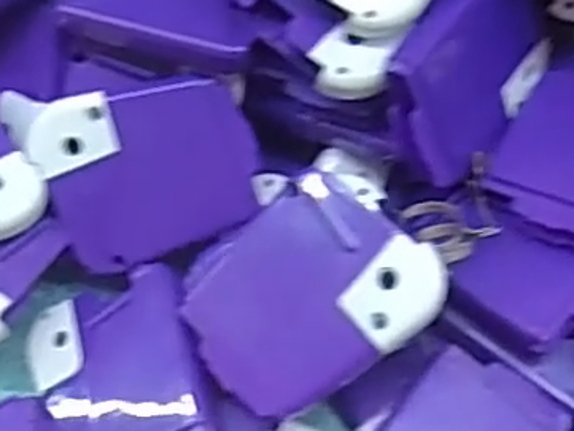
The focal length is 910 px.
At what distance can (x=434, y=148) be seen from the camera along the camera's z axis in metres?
0.249

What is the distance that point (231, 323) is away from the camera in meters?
0.248

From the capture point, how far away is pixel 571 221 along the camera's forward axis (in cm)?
24.5

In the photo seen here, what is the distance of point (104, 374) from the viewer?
26.3cm

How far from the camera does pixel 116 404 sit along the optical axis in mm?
258

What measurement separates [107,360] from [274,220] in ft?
0.214

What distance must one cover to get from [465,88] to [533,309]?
6.3 centimetres

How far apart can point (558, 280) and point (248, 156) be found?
9.4 cm

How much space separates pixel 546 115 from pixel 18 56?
157 millimetres

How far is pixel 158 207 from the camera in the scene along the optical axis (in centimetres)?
26.9

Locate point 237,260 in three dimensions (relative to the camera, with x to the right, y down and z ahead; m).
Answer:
(-0.014, 0.012, 0.252)

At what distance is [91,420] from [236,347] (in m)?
0.050

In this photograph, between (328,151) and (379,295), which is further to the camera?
(328,151)

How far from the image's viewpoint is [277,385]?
24.1cm

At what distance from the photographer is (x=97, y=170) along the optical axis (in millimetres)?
266

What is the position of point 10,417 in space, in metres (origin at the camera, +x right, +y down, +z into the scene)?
(-0.082, 0.060, 0.267)

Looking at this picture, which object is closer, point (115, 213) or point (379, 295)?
point (379, 295)

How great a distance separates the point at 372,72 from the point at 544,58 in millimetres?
64

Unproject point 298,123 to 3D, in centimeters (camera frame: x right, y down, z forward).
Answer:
(0.3, -2.8, 28.4)

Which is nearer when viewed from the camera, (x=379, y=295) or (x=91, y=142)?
(x=379, y=295)

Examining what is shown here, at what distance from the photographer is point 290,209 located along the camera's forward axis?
250 millimetres
